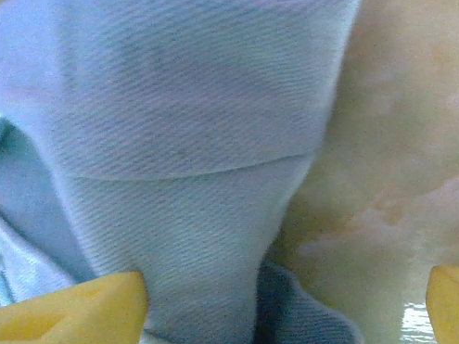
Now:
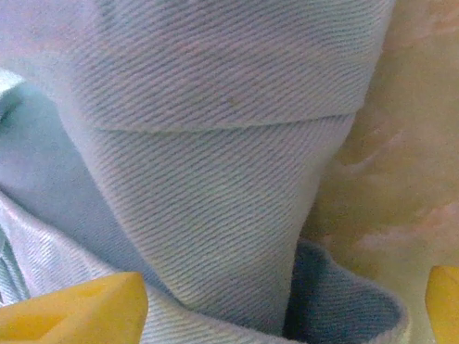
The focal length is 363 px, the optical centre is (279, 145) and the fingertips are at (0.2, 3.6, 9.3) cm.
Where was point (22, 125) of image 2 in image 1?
[16, 150]
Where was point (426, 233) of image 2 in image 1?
[348, 238]
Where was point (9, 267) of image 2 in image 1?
[8, 281]
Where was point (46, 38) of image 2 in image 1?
[21, 91]
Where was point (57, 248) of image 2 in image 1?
[43, 271]
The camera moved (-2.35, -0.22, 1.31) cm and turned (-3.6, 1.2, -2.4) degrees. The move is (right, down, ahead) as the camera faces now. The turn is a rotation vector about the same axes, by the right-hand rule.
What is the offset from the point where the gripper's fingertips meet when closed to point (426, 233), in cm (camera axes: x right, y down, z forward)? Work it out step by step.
In image 1: (348, 238)
Lens distortion: small
Corrected for the turn = (348, 238) rotated by (3.6, -1.2, 2.4) degrees = (336, 216)
Parallax in x = 336 - 426 = -90 px
Pixels from centre = 336 - 279 = 57 px
Depth = (focal length * move right - pixels from centre * move ahead) / parallax = (363 * (-2.35) - 57 * 1.31) / (-90) = (-853.05 - 74.67) / (-90) = -927.72 / (-90) = 10.3 cm
Right of the camera = (x - centre x) * depth / focal length = (426 - 279) * 10.3 / 363 = 4.2 cm
Down from the camera = (y - centre y) * depth / focal length = (233 - 145) * 10.3 / 363 = 2.5 cm
From the fingertips = (right, down, depth) - fingertips = (4.2, 2.5, 10.3) - (0.2, 3.6, 9.3) = (4.0, -1.1, 1.0) cm
Between the fingers? maybe
